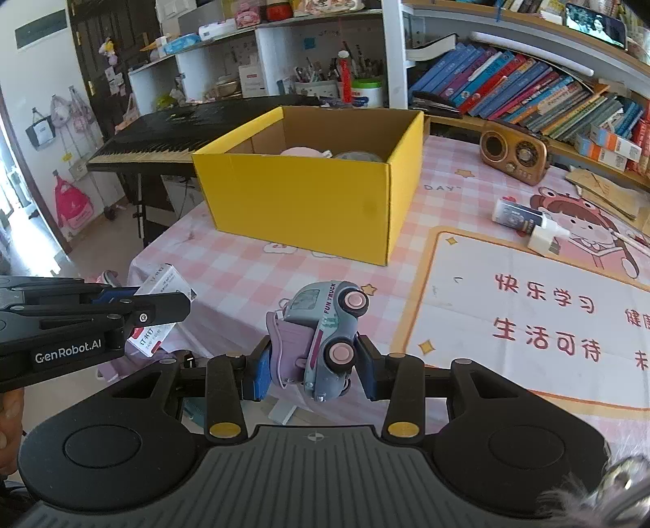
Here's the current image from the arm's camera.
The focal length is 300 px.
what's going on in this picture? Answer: a black gripper is holding a small toy vehicle near a table with a pink checked cover, an open cardboard box and shelves of books behind it.
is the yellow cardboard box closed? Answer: no, it's open
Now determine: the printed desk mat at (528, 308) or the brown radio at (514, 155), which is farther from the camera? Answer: brown radio
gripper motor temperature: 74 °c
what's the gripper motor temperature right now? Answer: the gripper motor is at 74 °c.
